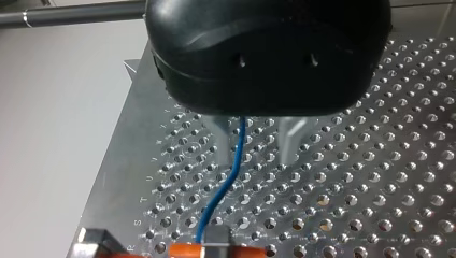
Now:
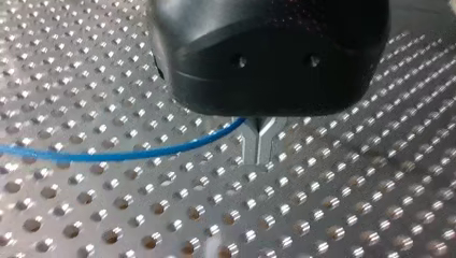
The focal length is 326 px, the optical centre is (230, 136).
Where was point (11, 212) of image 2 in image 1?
out of view
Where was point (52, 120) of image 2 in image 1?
out of view
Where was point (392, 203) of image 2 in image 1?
out of view
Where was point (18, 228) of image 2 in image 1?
out of view
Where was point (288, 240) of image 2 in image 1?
out of view
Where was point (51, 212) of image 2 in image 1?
out of view
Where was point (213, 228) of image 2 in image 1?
out of view
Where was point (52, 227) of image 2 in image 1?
out of view
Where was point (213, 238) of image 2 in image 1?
out of view
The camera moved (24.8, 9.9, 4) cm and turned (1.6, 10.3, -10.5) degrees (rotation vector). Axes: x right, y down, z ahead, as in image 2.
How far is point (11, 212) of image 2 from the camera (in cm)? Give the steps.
In image 1: out of view, so can't triangulate
Depth ≈ 17.2 cm
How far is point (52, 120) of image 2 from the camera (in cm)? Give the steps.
In image 1: out of view, so can't triangulate
Depth ≈ 21.5 cm
